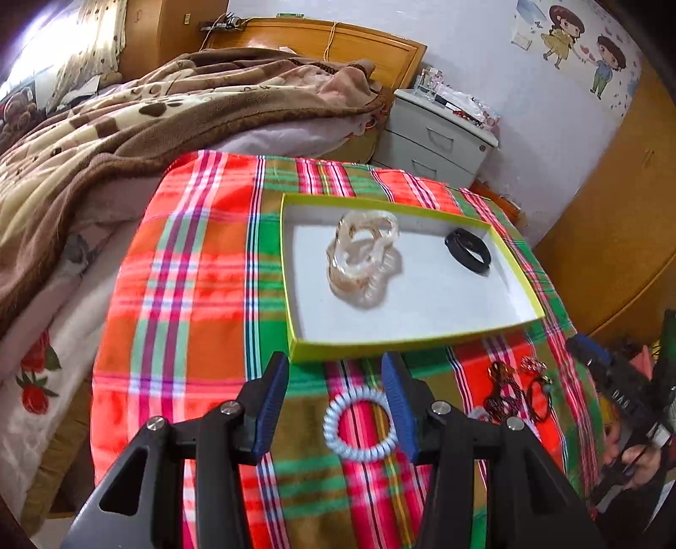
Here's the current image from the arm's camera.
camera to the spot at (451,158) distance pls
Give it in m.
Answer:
That's 0.778 m.
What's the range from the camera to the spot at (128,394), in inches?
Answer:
Close to 4.8 in.
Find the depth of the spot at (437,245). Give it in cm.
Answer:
It's 28.8 cm away.
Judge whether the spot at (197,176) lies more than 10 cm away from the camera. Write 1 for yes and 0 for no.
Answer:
1
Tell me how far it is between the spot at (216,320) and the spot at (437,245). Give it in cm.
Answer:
24.8 cm
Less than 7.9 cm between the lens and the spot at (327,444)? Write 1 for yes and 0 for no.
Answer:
0
